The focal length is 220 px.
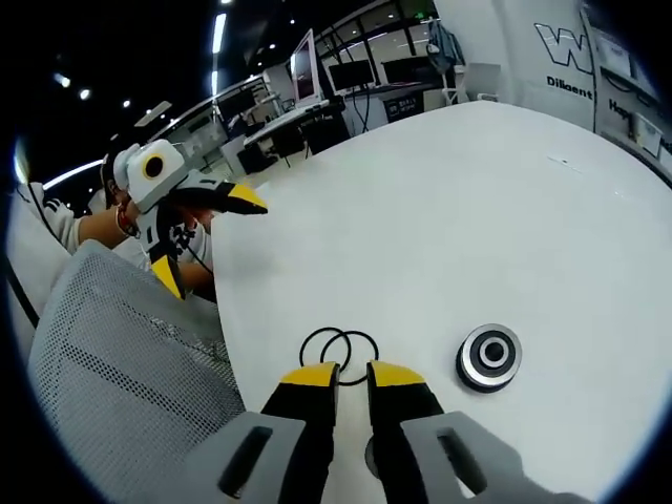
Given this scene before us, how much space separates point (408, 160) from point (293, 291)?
11.27 inches

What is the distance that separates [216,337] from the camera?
0.206 m

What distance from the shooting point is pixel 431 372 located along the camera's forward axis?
0.125 meters

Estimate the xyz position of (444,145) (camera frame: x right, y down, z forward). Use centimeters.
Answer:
(19.0, -21.6, 35.9)

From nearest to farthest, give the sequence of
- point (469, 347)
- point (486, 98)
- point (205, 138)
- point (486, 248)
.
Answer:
point (469, 347) < point (486, 248) < point (486, 98) < point (205, 138)

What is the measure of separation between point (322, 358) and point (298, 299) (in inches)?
2.60

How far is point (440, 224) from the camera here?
0.216 metres

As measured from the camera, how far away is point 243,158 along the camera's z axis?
3094 mm

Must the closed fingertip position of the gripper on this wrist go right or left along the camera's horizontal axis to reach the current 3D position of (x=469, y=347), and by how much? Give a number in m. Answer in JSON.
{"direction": "right", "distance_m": 0.071}

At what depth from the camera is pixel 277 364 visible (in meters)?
0.160

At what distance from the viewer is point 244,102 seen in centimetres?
255.2

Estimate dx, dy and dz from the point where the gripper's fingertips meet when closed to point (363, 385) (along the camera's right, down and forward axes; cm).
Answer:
(0.8, 2.5, 0.7)

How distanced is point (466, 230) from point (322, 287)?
0.153 m

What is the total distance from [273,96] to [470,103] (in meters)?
3.708

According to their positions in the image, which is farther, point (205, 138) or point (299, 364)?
point (205, 138)

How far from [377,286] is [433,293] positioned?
4.8cm

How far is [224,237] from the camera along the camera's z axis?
34.6cm

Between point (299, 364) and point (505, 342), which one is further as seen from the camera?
point (299, 364)

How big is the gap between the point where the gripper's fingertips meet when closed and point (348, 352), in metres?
0.029

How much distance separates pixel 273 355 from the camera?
0.167 m

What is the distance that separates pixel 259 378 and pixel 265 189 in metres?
0.392

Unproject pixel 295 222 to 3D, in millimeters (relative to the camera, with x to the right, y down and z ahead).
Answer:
(-70, -49, 301)

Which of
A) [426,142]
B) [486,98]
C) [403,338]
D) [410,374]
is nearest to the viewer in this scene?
[410,374]

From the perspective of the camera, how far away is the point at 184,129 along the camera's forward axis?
3.605 m

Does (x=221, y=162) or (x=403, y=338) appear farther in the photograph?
(x=221, y=162)

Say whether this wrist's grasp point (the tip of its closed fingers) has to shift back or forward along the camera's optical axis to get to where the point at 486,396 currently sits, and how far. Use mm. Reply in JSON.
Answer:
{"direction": "back", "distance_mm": 27}

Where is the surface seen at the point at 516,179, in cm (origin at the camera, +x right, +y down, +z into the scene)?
(24.3, -11.2, 23.3)
